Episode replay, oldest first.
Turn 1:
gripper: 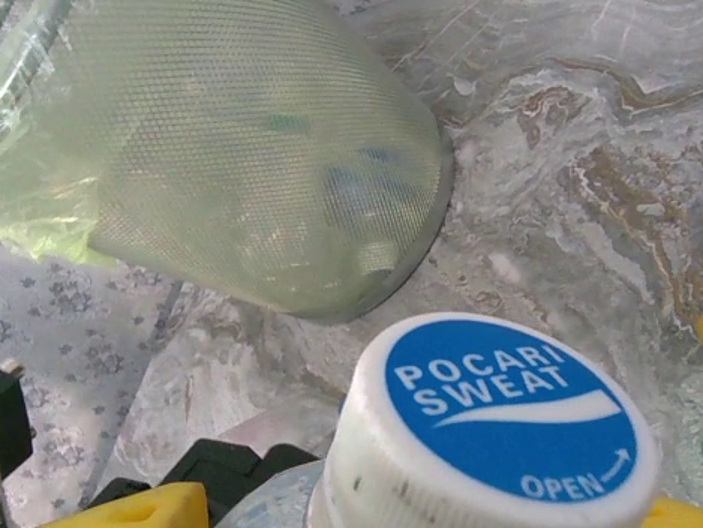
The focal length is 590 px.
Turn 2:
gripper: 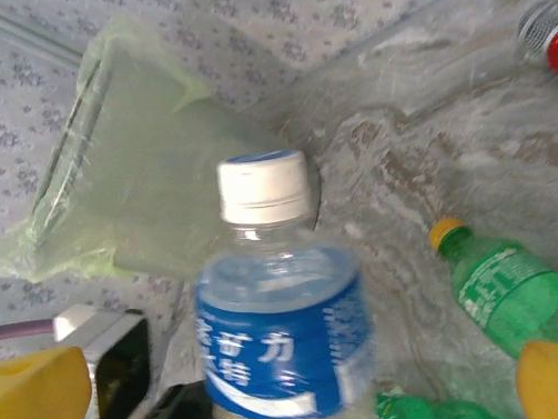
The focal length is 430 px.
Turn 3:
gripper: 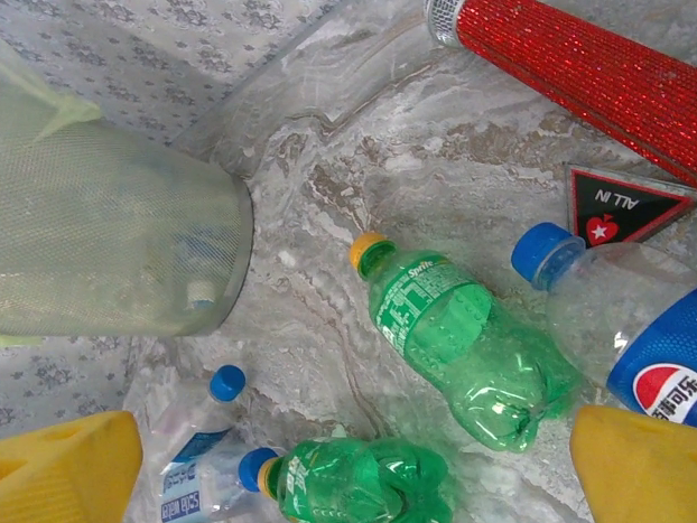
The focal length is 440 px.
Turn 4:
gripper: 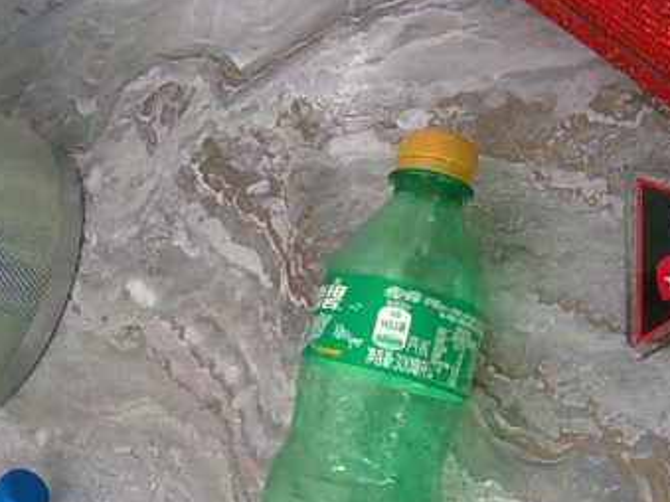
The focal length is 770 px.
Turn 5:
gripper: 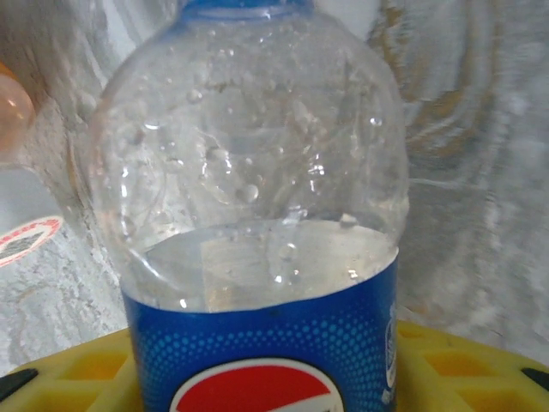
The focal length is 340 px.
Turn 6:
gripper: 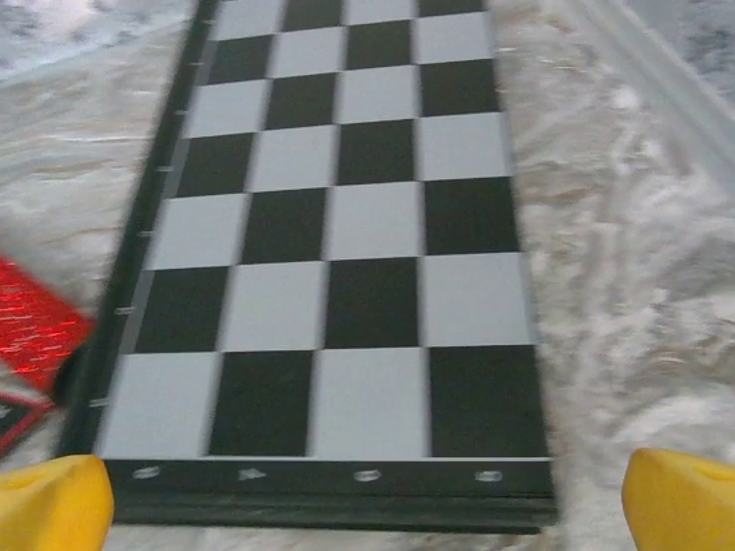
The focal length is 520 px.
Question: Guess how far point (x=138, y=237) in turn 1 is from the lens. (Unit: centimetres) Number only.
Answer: 34.9

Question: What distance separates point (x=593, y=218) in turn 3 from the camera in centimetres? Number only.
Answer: 22.4

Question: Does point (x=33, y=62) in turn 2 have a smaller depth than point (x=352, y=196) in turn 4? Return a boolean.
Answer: False

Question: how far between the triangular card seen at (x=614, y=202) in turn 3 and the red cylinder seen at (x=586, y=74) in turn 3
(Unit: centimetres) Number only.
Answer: 6.4

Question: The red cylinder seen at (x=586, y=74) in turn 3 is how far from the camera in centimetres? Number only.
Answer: 20.9

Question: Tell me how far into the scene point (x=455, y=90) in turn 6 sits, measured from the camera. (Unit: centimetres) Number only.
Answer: 25.9

